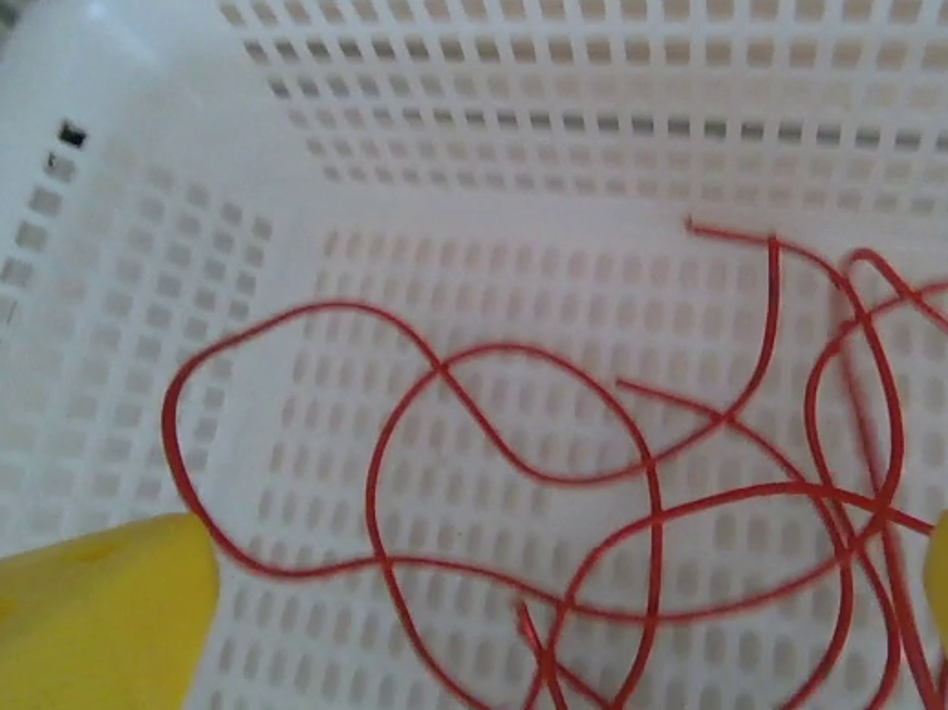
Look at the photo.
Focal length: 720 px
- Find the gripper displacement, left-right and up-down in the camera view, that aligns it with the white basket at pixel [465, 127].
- Left 32mm / up 17mm
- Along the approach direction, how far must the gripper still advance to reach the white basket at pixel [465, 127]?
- Approximately 158mm
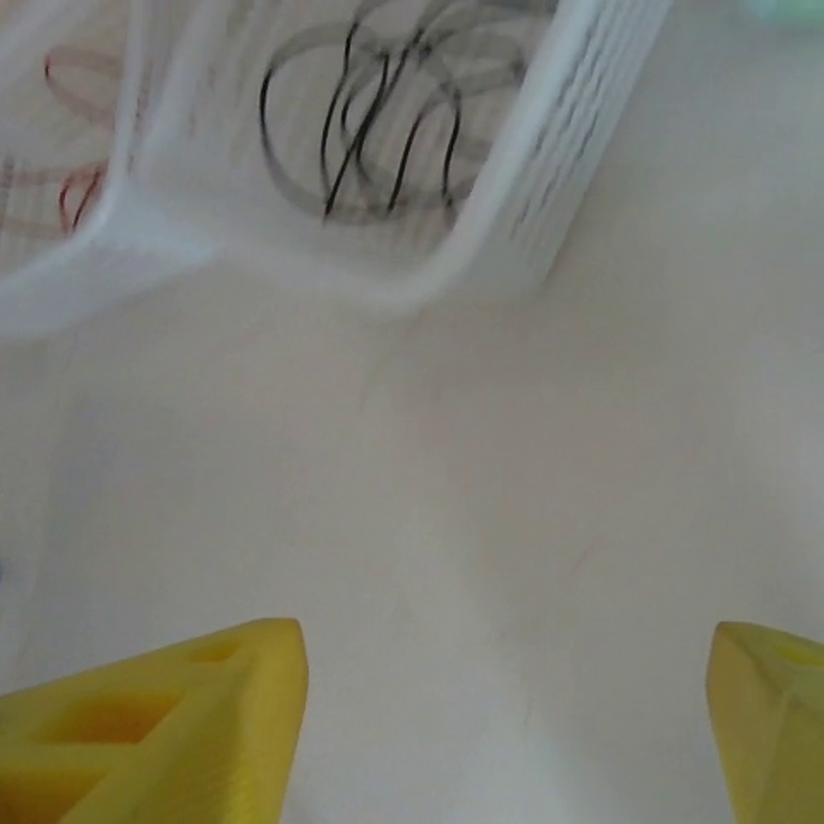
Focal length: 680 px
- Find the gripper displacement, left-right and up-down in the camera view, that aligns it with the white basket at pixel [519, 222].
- Right 5mm / up 19mm
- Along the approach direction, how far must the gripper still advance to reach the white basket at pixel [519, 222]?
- Approximately 205mm
